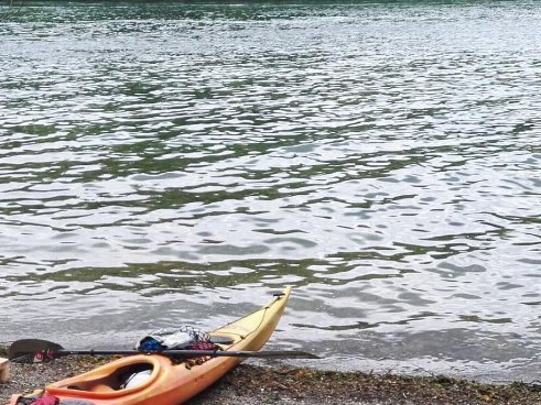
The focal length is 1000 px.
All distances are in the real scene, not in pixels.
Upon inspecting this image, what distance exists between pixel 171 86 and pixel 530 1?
5224 cm

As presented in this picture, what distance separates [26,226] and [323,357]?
5391 mm

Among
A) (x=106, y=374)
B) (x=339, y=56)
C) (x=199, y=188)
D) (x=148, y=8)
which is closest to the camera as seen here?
(x=106, y=374)

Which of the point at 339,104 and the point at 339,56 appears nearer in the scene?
the point at 339,104

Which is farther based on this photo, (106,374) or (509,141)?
(509,141)

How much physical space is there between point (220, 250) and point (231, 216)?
1.59 m

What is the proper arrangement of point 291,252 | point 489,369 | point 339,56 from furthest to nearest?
point 339,56
point 291,252
point 489,369

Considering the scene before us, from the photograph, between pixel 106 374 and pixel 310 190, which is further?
pixel 310 190

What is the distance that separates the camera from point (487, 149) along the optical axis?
18446 mm

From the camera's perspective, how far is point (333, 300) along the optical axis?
982cm

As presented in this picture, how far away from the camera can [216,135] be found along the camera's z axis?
63.0 feet

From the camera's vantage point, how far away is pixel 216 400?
717 cm

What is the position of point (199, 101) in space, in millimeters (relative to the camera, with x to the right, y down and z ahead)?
(-1665, -2364, 23449)

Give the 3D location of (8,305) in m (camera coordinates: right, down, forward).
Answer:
(-2.54, 1.00, 9.48)

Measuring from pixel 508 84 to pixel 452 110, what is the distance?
18.4ft

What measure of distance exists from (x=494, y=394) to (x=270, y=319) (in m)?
1.91

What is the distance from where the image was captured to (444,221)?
1303cm

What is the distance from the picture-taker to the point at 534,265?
36.8 feet

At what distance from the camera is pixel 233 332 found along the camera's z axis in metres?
7.99

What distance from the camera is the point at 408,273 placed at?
35.3 feet

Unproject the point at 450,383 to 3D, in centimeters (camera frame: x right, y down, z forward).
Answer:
(138, 140, 777)

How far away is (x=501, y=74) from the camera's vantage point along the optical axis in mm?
30244

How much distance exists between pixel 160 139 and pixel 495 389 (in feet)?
39.4
